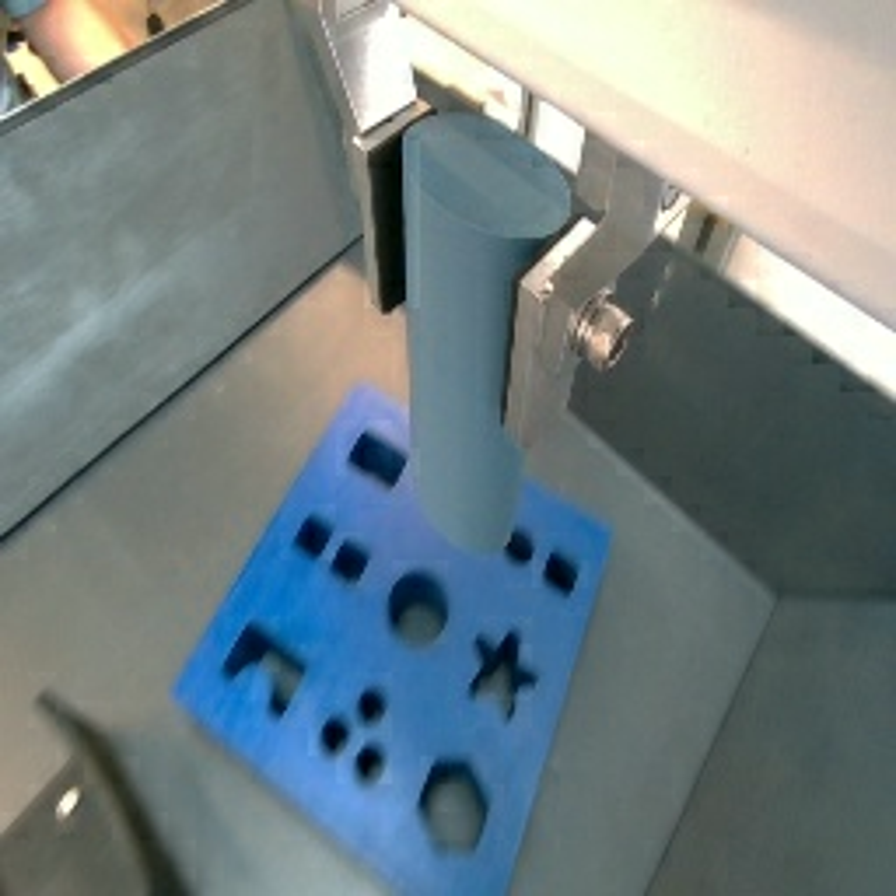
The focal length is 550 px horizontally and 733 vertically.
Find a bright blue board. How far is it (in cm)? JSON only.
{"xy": [404, 687], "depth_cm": 35.9}
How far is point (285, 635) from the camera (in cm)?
37.2
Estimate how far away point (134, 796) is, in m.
0.370
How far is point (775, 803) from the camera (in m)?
0.340
